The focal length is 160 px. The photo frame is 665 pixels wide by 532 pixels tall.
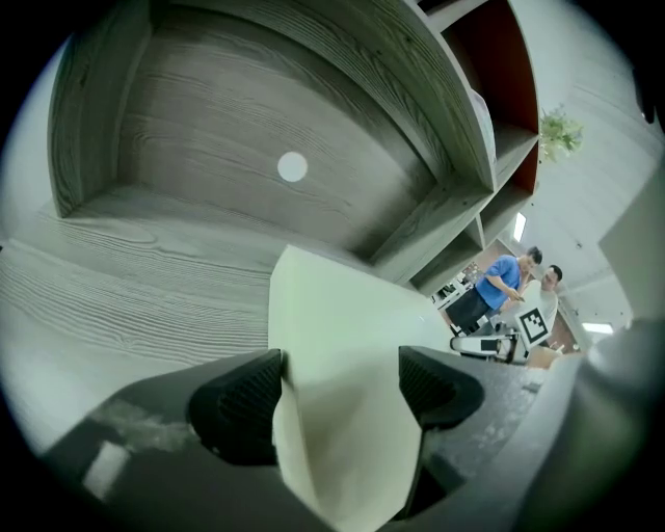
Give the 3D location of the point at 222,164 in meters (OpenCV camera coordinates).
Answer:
(-0.173, -0.161, 0.179)

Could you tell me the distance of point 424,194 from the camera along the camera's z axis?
33.9 cm

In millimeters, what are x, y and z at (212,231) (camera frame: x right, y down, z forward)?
(-172, -54, 179)

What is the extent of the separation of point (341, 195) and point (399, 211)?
0.539 feet

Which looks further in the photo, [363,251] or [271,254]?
[363,251]

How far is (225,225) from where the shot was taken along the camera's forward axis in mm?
202

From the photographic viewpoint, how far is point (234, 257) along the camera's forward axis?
0.578ft

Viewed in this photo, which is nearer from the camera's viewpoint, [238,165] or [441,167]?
[238,165]

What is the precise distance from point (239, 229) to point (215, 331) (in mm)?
166

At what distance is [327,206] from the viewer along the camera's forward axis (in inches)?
11.67

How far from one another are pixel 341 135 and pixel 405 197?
20.7 centimetres

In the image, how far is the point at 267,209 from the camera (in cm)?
26.0

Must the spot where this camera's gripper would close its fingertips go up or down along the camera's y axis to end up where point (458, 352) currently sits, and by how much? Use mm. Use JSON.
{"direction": "down", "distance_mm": 87}

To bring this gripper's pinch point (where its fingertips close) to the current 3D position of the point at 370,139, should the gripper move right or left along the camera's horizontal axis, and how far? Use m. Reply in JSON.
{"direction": "right", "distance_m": 0.049}

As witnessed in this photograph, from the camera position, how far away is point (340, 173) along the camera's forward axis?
0.254 m

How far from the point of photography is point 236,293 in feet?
0.483

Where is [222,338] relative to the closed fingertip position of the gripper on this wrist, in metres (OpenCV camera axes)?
(-0.106, 0.005, 0.001)

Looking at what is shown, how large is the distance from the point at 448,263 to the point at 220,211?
659mm

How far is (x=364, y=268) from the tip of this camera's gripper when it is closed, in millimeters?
294

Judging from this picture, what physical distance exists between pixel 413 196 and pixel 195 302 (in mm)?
438

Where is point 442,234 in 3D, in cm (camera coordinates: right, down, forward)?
(23.3, -8.0, 30.5)

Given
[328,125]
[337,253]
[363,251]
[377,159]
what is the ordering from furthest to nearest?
[363,251]
[337,253]
[377,159]
[328,125]

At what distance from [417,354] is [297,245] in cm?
25.2

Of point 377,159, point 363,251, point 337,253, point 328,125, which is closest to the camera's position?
point 328,125

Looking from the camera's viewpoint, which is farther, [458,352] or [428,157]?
[428,157]

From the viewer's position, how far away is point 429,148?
9.38 inches

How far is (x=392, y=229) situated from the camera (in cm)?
39.8
